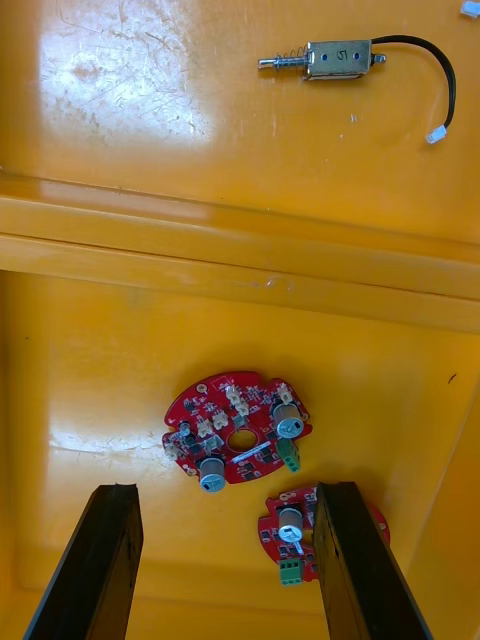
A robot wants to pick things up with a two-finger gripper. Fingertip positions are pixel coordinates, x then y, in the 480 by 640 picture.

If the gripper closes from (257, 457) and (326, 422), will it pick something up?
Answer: Yes

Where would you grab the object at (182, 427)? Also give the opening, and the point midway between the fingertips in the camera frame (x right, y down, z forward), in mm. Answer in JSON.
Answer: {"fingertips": [[166, 385], [231, 490]], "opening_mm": 90, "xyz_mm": [-20, 85, 257]}

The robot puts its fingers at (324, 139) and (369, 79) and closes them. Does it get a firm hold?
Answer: No

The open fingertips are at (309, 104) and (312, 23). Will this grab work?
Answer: Yes

